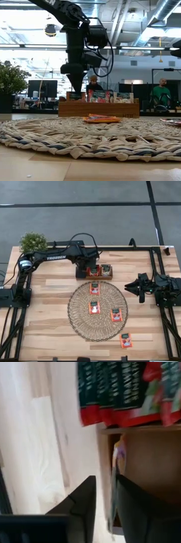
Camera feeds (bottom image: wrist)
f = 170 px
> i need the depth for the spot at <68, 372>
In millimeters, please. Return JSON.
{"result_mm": 171}
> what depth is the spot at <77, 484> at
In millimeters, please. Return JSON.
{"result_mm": 206}
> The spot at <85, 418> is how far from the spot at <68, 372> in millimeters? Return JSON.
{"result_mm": 90}
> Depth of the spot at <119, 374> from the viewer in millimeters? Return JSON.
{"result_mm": 102}
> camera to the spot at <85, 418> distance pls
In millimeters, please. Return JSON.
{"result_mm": 107}
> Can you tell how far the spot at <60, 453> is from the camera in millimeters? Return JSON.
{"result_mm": 200}
